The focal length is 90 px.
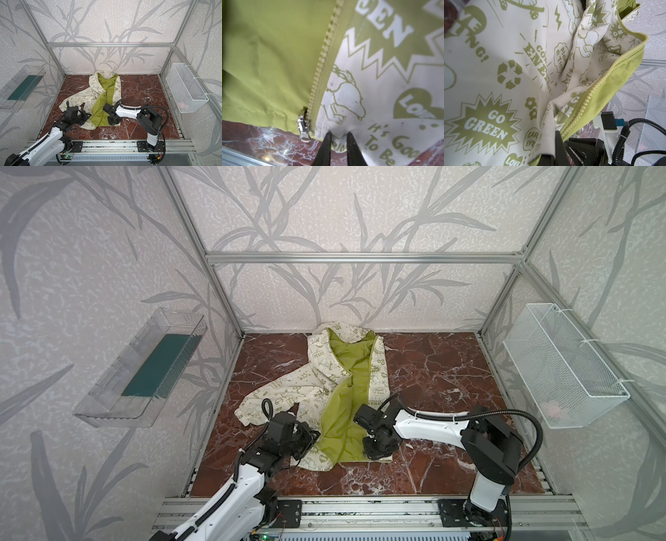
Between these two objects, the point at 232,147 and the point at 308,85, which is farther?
the point at 232,147

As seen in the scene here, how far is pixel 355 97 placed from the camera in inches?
2.94

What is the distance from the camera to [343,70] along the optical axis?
68mm

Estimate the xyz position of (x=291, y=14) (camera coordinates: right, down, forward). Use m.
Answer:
(-0.027, -0.042, 0.063)

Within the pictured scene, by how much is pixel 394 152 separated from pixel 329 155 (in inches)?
2.55

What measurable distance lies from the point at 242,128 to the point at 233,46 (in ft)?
0.337

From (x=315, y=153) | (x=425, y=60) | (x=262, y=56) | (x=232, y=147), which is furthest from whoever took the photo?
(x=232, y=147)

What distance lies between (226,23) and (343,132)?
122 millimetres

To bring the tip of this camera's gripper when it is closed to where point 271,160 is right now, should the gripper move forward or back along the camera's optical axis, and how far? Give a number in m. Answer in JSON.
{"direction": "forward", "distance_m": 0.057}

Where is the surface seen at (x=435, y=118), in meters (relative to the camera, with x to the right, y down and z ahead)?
(0.081, 0.026, 0.069)

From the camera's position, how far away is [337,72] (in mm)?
69

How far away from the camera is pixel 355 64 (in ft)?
0.214

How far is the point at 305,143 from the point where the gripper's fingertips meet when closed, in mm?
45

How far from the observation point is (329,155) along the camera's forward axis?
0.076 meters

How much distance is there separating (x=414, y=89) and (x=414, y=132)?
3.9cm

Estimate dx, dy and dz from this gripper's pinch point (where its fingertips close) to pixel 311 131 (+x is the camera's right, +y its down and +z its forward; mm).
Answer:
(-26, -5, 2)

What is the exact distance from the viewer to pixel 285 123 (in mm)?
104

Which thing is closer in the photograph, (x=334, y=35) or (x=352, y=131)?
(x=334, y=35)

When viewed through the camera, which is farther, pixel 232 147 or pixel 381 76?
pixel 232 147

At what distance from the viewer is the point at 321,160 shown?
0.061 metres

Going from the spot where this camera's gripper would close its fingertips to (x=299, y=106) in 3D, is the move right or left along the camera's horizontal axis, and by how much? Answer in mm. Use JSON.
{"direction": "left", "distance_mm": 36}

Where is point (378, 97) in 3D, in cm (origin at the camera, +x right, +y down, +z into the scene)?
(3.6, 1.1, 7.2)

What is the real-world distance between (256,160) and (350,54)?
218 mm

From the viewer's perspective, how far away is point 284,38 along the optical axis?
70mm

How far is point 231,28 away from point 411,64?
130 millimetres

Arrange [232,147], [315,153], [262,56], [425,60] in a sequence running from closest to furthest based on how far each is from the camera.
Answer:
[425,60] → [262,56] → [315,153] → [232,147]

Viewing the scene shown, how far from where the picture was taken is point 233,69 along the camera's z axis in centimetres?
8.4
